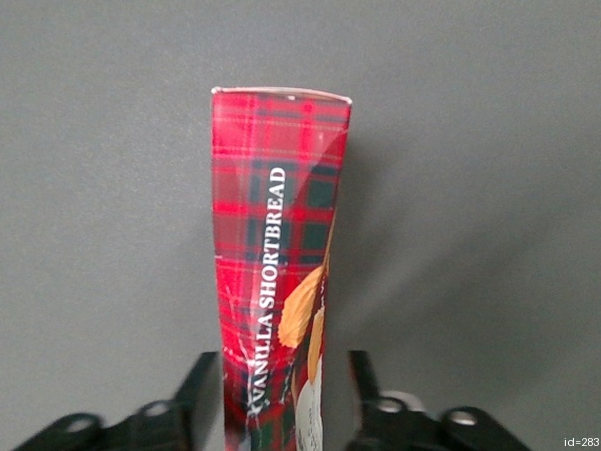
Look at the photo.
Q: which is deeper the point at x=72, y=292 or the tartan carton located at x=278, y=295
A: The point at x=72, y=292
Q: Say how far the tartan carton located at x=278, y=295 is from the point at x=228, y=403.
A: 39 millimeters
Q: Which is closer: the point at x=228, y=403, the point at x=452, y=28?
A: The point at x=228, y=403
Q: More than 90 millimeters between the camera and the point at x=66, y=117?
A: Yes
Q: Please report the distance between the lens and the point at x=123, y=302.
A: 233 millimeters
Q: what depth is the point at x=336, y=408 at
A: 240 millimeters
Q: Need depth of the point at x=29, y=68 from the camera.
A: 218 millimeters
